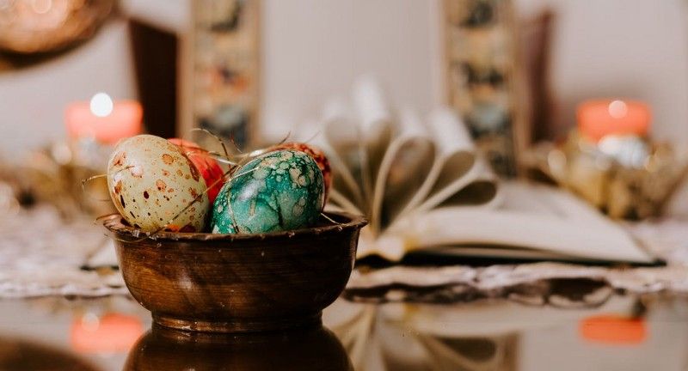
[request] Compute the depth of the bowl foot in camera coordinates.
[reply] 56.9 cm
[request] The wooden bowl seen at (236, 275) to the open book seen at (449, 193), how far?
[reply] 23.6 cm
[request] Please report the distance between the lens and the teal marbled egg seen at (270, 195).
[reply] 56.3 cm
